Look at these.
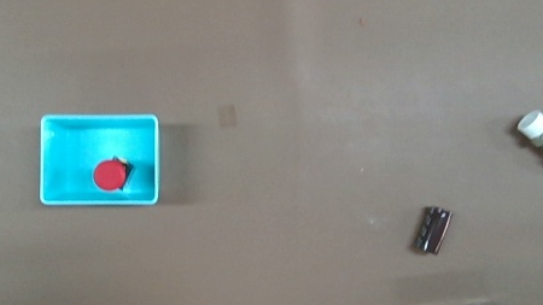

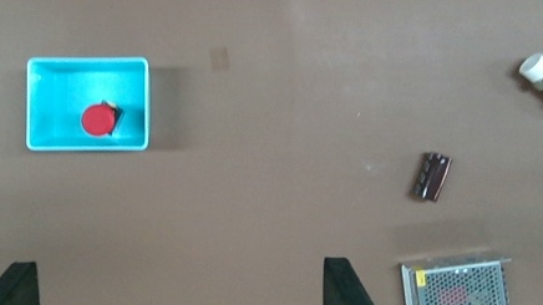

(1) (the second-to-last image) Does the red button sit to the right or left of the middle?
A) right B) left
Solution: B
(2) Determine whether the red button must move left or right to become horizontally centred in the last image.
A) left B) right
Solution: B
